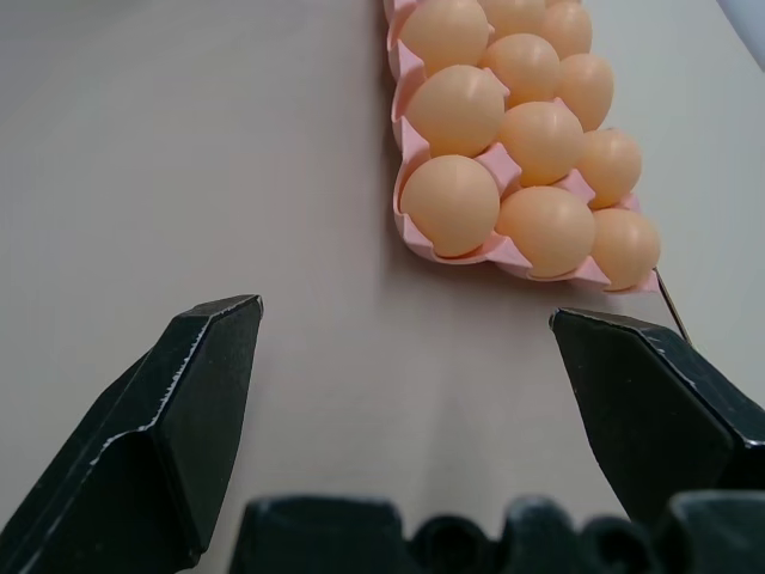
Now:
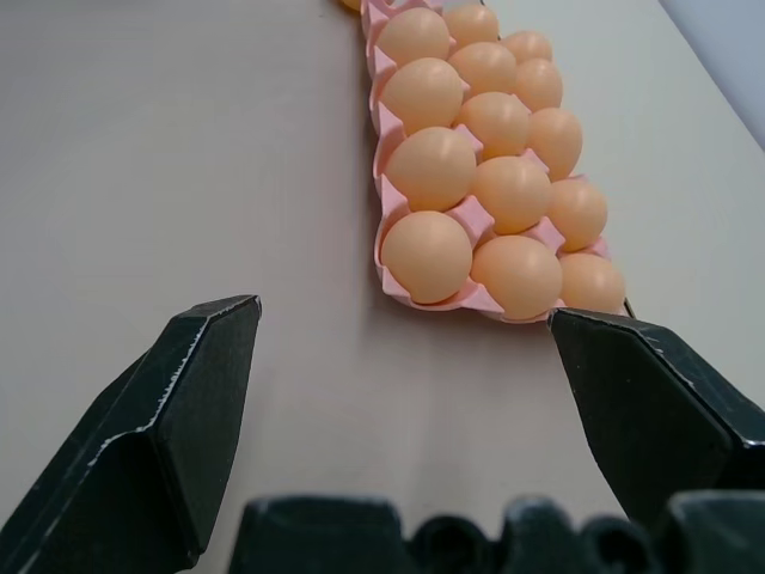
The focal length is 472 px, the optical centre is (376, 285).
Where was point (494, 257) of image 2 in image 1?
[522, 209]
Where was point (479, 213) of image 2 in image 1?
[506, 162]
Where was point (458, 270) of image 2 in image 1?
[484, 221]
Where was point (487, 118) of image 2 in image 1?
[514, 61]
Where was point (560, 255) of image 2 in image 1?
[591, 208]
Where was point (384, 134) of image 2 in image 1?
[404, 75]
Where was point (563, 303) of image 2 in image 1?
[593, 260]
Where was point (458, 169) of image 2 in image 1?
[485, 112]
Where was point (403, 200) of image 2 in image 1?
[425, 144]
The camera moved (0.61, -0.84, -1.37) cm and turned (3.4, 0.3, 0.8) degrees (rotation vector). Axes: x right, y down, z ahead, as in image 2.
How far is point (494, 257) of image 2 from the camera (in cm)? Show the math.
Same point in image 1: (522, 209)
Lens distortion: small
Corrected for the turn = (522, 209) rotated by (-3.4, -0.3, -0.8) degrees = (517, 236)
Disparity in x = 517 - 494 = 23 px
Pixels from centre = 517 - 376 = 141 px
Depth = (focal length * move right - pixels from centre * move ahead) / disparity = (472 * 0.61 - 141 * (-1.37)) / 23 = (287.92 - (-193.17)) / 23 = 481.09 / 23 = 20.9 cm
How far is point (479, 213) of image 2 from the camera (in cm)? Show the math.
Same point in image 1: (506, 162)
Lens distortion: small
Corrected for the turn = (506, 162) rotated by (-3.4, -0.3, -0.8) degrees = (500, 190)
Disparity in y = 190 - 213 = -23 px
Pixels from centre = 190 - 285 = -95 px
Depth = (focal length * move down - pixels from centre * move ahead) / disparity = (472 * (-0.84) - (-95) * (-1.37)) / (-23) = (-396.48 - 130.15) / (-23) = -526.63 / (-23) = 22.9 cm
